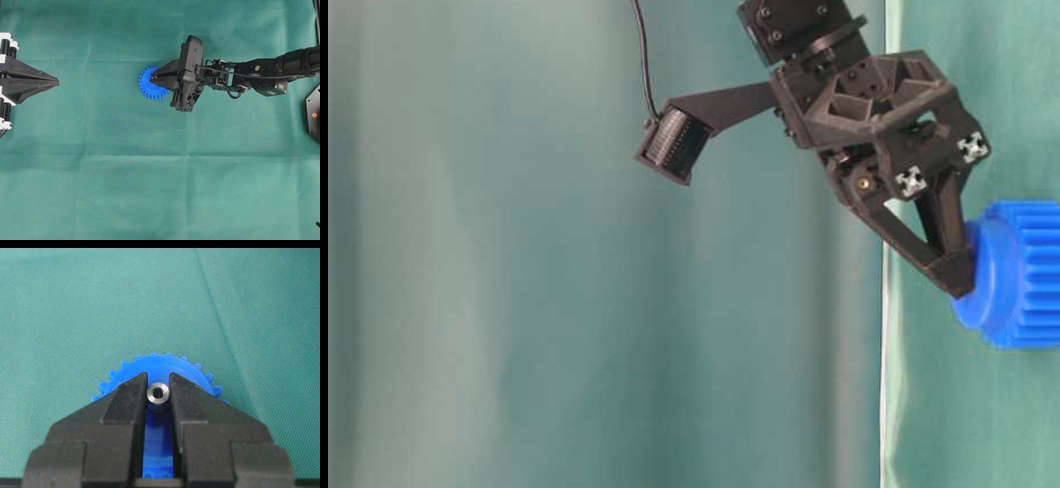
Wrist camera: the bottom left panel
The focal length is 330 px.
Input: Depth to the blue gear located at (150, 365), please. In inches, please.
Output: 7.3 inches
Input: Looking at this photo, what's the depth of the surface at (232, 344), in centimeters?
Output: 24.0 centimeters
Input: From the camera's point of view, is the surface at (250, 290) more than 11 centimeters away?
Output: yes
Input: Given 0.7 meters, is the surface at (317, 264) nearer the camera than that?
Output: yes
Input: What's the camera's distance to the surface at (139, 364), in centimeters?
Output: 18.5 centimeters
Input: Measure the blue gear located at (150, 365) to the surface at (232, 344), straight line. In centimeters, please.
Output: 8.3 centimeters
